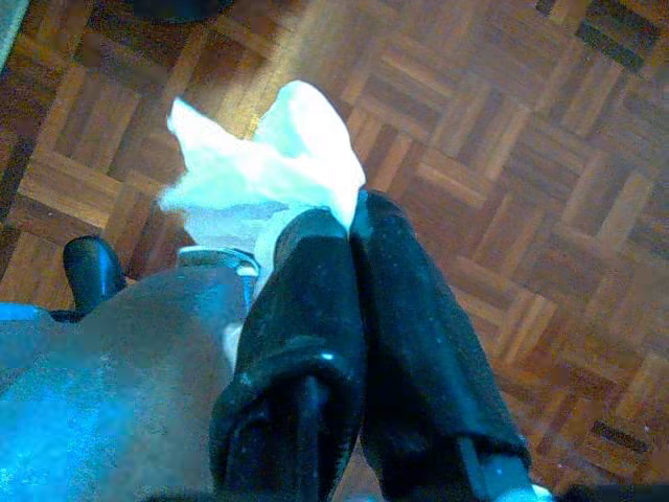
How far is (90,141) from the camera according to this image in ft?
2.03

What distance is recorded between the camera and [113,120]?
61.7 cm

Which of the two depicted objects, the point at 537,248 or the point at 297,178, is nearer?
the point at 297,178

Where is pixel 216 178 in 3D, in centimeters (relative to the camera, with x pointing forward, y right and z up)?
(9.6, -2.7, 1.6)

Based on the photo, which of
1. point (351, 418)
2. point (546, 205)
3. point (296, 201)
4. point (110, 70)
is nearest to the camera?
point (351, 418)

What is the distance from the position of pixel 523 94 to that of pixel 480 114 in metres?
0.08

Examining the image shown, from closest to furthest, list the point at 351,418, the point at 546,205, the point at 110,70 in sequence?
the point at 351,418 < the point at 110,70 < the point at 546,205

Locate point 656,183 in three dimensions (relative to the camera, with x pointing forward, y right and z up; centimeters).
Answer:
(73.1, 56.8, 11.0)

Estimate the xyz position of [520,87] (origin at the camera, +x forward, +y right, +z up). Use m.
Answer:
(0.683, 0.306, 0.260)

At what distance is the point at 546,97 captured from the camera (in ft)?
2.27

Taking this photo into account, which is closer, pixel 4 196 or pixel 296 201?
pixel 296 201

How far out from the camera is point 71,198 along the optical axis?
2.046 ft

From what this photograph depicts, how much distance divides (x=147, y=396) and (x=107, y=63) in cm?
65.4

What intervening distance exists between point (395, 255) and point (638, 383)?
37.24 inches

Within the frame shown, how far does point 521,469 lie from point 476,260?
2.276 ft

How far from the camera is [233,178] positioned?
9.4 cm

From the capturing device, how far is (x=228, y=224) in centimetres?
10.1

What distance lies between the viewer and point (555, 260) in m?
0.73

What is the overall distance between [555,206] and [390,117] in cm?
32.7

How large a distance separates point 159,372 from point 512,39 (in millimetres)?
746

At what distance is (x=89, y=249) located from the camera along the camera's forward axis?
23.94 inches

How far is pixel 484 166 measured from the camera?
697 mm

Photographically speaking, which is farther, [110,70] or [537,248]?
[537,248]
